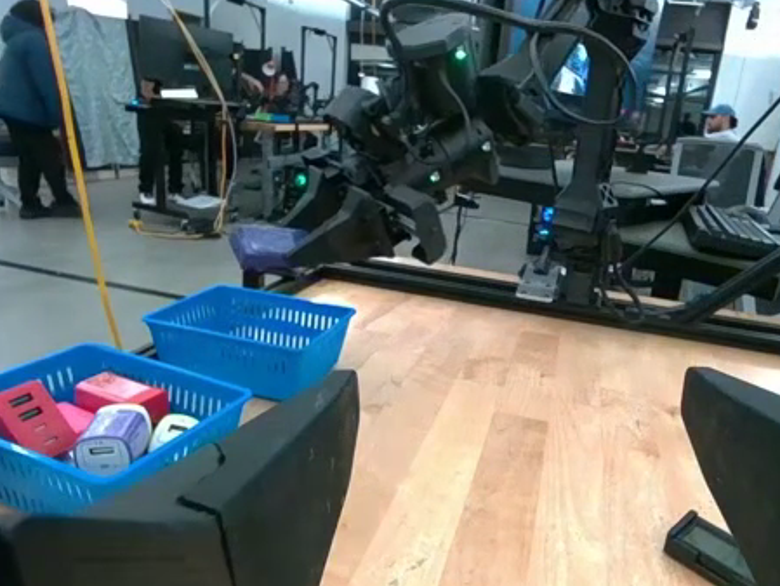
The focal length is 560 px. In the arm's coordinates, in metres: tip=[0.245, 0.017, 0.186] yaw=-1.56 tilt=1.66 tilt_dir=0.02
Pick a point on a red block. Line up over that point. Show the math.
Red block: at (19, 416)
Where the gripper would land: below the image
Offset right in the image ≈ -0.247 m
Offset up in the image ≈ 0.181 m
Image right, in the arm's axes = (cos(yaw), sin(yaw)) = (cos(-1.56), sin(-1.56)) = (0.011, -1.000)
Image up, in the arm's axes = (-sin(yaw), cos(yaw)) = (1.000, 0.011)
Move = offset right × image right + offset up × image up = -0.247 × (0.011, -1.000) + 0.181 × (1.000, 0.011) = (0.178, 0.249) m
New position = tip + move = (0.245, 0.017) + (0.178, 0.249) = (0.423, 0.266) m
Distance to move = √(0.178² + 0.249²) = 0.306 m
Already lined up (within 0.02 m)? 0.306 ≥ 0.02, so no
